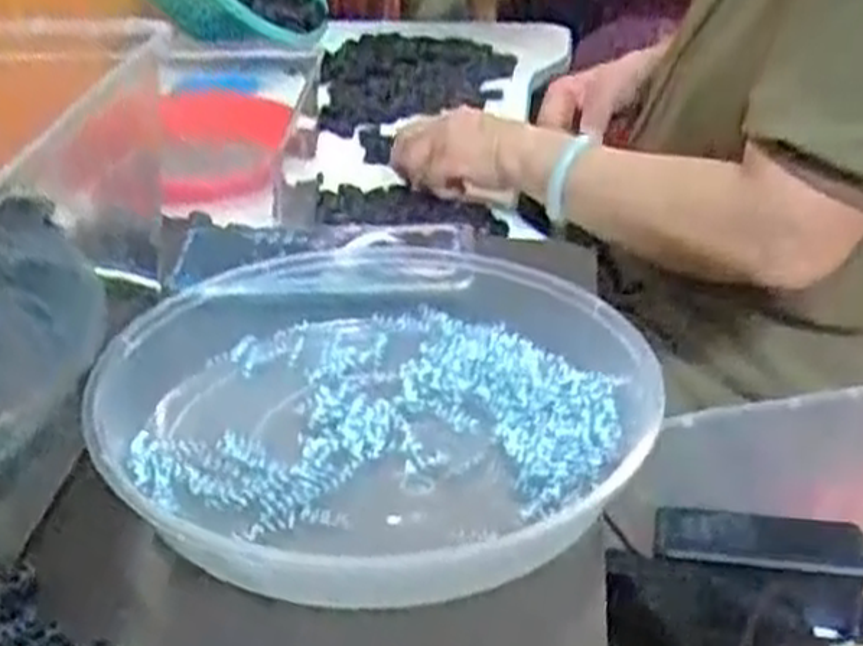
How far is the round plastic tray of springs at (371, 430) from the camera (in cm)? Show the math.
Endpoints: (81, 426), (661, 426)
Physical size ≈ 25.3 cm
Apparent size = 661 − 81 = 580 px
Focal length ≈ 1090 px
Depth = focal length × physical size / apparent size = 1090 × 25.3 / 580 = 47.5 cm
